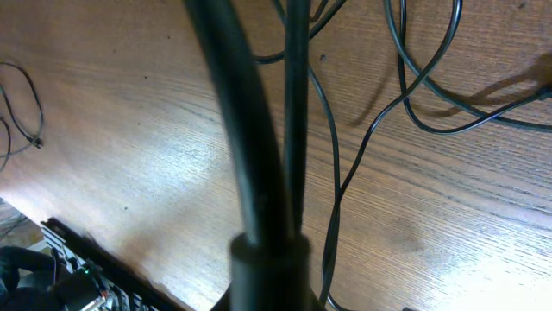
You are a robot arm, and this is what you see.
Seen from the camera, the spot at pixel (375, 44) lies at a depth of 190 mm.
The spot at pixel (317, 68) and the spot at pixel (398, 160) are 92 mm apart.
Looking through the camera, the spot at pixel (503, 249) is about 189 mm away.
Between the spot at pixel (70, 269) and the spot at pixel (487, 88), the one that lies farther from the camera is the spot at pixel (70, 269).
